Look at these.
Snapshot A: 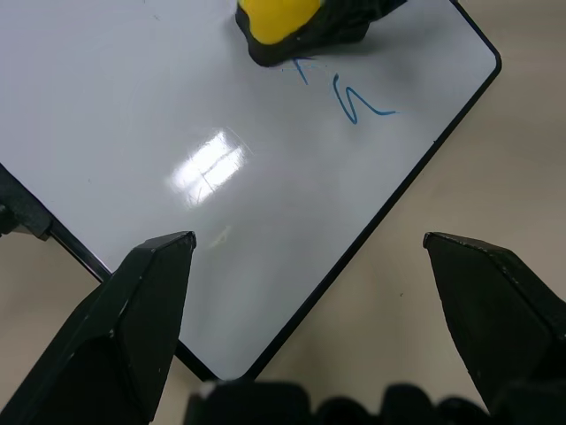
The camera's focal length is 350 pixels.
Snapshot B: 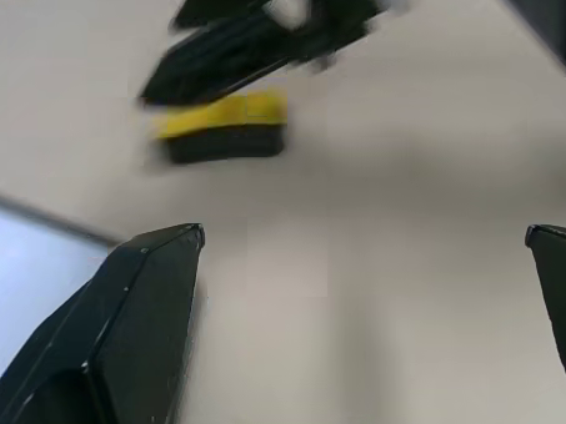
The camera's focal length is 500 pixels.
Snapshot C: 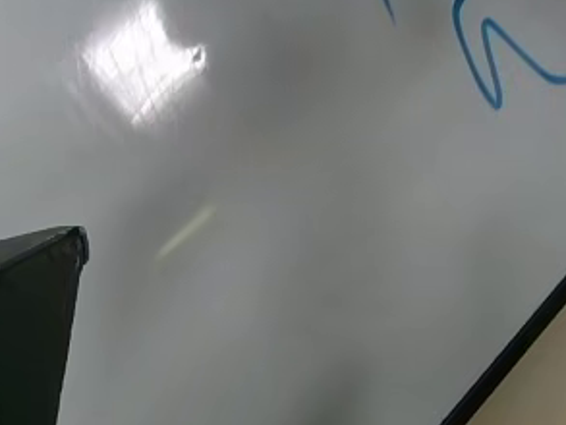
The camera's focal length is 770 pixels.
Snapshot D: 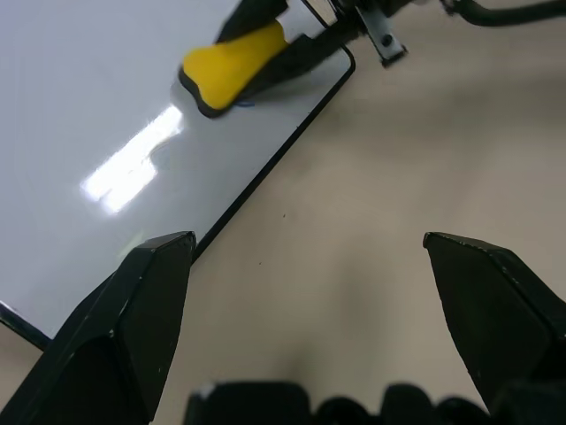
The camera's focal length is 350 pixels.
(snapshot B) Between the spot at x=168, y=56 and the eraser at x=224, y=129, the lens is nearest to the spot at x=168, y=56.
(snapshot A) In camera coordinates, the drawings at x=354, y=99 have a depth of 186 mm.
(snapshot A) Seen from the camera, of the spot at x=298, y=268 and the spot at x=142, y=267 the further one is the spot at x=298, y=268.
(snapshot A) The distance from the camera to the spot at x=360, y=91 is 188 mm.
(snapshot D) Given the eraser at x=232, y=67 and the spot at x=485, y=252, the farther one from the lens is the eraser at x=232, y=67.
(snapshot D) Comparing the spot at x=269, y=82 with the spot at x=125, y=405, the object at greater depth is the spot at x=269, y=82.
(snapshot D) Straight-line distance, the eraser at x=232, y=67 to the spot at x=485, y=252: 173 mm.
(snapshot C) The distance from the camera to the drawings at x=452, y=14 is 183 mm.
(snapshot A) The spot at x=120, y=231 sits 130 mm from the camera.
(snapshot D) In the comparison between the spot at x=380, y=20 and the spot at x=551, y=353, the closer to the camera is the spot at x=551, y=353.
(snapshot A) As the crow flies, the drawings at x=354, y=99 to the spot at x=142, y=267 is 152 mm.
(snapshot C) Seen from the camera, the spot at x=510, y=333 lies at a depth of 179 mm.
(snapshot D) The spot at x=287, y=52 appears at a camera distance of 198 mm.
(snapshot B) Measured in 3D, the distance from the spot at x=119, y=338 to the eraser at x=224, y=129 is 219 mm.
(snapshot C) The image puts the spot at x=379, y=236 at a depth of 171 mm.
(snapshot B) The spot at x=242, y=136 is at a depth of 276 mm.
